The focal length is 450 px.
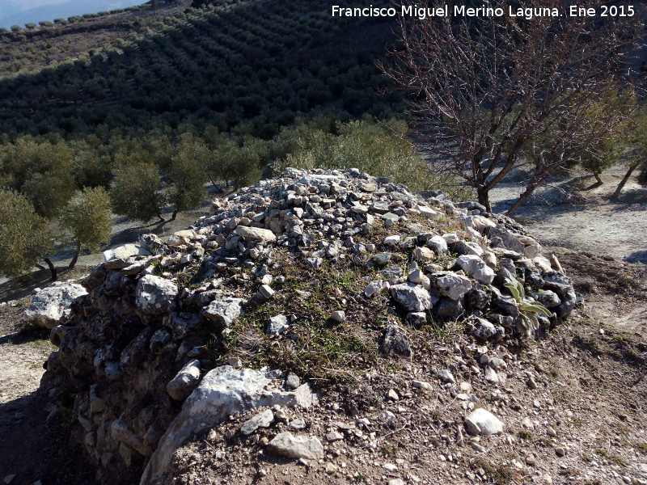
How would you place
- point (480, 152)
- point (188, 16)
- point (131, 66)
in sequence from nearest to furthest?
point (480, 152) < point (131, 66) < point (188, 16)

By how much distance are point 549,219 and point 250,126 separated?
24.2 meters

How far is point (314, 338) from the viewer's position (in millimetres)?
3963

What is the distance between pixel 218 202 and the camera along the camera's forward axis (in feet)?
23.6

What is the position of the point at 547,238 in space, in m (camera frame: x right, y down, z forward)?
(6.21, -0.12, 12.43)

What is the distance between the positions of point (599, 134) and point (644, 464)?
6.35 metres

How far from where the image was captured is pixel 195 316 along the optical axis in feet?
14.6

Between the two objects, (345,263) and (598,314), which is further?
(598,314)

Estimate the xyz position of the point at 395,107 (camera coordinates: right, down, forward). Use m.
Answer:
(5.34, -10.00, 33.03)

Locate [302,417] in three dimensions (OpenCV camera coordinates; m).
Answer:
(-0.16, 1.32, 3.37)

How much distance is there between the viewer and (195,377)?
3811 mm

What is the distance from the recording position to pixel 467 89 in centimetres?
882

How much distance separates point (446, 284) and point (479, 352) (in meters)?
0.69

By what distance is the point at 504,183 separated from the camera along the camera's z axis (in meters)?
21.0

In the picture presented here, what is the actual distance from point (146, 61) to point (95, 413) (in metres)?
53.1

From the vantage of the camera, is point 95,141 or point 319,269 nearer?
point 319,269

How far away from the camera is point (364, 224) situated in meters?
5.27

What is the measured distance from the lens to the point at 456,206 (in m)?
7.17

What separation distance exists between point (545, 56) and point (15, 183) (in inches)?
1065

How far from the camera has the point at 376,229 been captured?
5266 millimetres

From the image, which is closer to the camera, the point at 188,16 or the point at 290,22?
the point at 290,22

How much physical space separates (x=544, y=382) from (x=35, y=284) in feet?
56.8

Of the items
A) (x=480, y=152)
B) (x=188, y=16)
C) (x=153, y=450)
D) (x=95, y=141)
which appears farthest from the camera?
(x=188, y=16)
